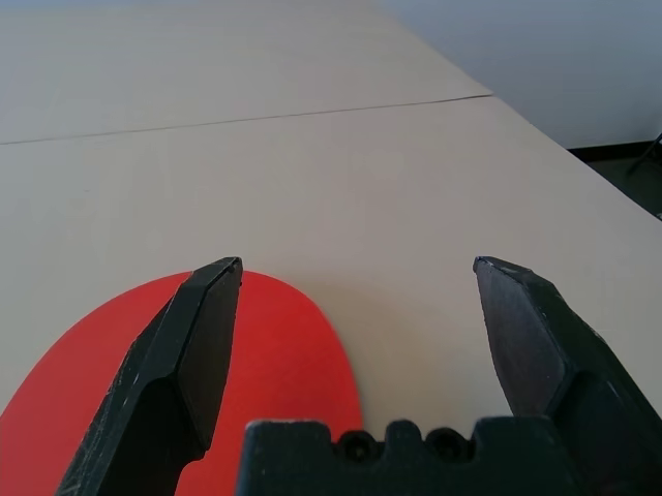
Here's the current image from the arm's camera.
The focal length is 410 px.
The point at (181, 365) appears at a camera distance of 7.7 centimetres.
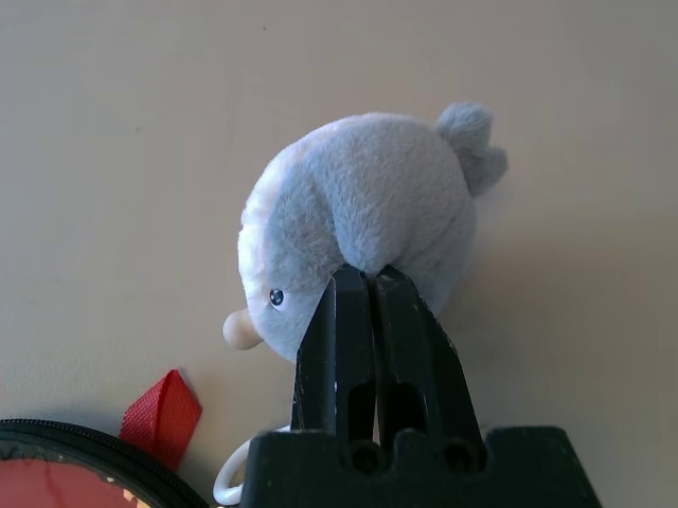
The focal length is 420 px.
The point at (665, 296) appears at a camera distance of 15.8 centimetres.
